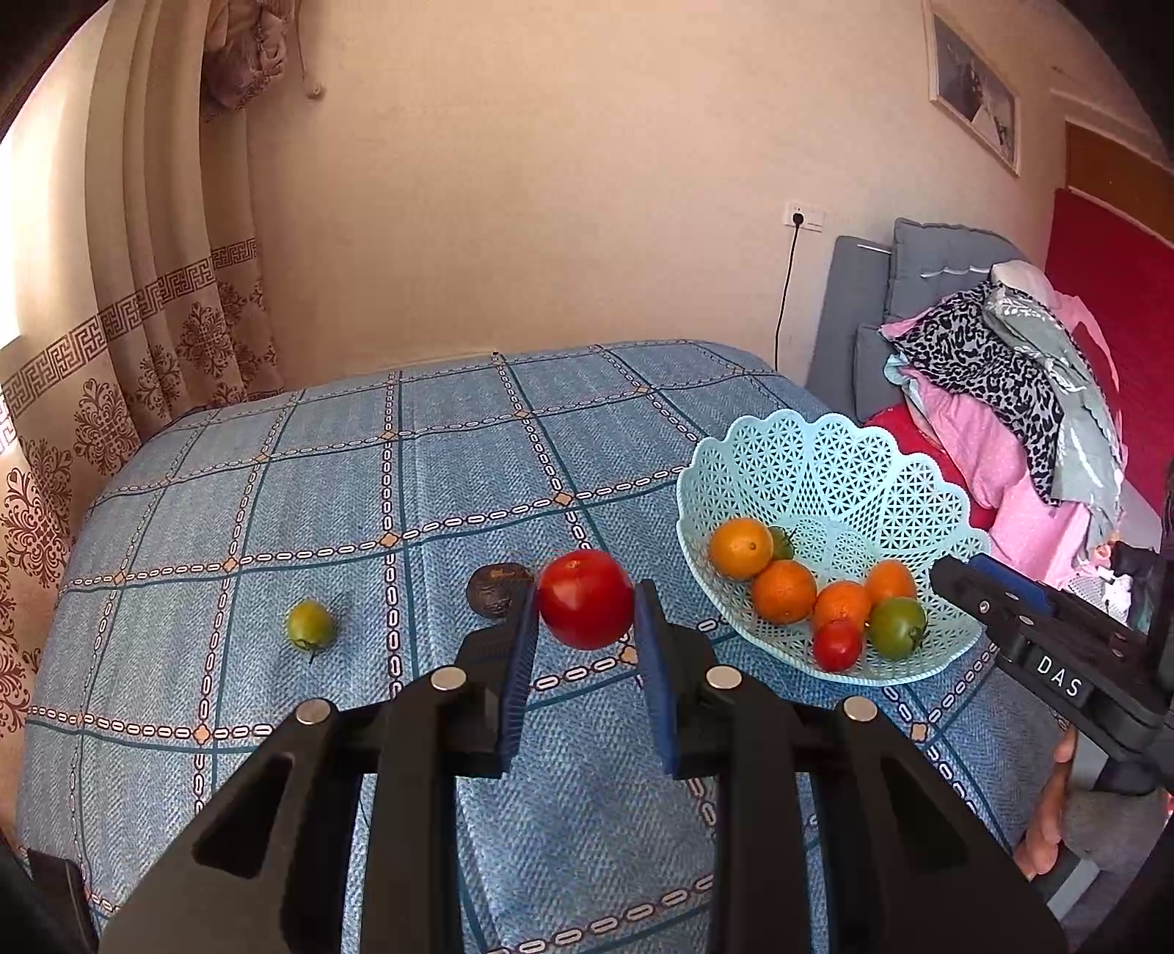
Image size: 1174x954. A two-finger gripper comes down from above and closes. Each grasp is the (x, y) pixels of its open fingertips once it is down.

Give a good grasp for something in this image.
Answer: [[281, 655], [346, 608]]

